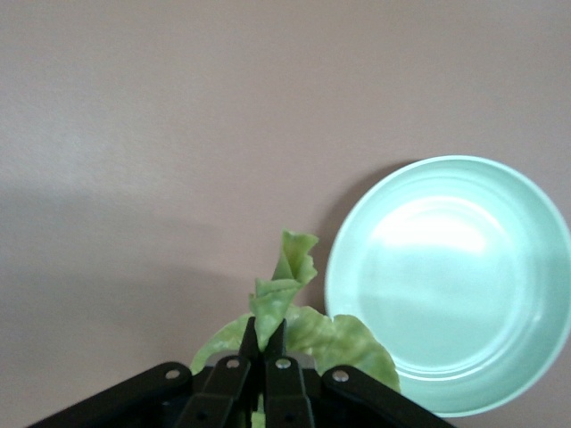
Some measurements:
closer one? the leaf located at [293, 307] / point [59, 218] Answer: The leaf located at [293, 307]
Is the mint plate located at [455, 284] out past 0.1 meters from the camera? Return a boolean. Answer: True
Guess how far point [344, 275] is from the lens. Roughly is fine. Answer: 0.26 meters
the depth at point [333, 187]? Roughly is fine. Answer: 0.27 meters
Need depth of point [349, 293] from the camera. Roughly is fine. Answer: 0.26 meters
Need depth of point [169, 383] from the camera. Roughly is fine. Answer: 0.11 meters
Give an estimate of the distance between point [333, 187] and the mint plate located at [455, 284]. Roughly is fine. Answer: 0.13 meters
